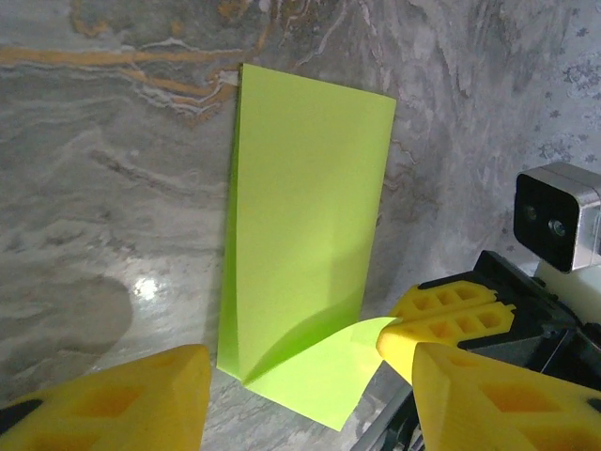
**Question:** What vertical offset, in the gripper frame, lies between the paper at 312,145 and the gripper's approach axis (m)?
**Answer:** up 0.042 m

**Question:** How much farther forward along the approach axis is the paper at 312,145 than the fingertips (m)?
**Answer:** about 0.058 m

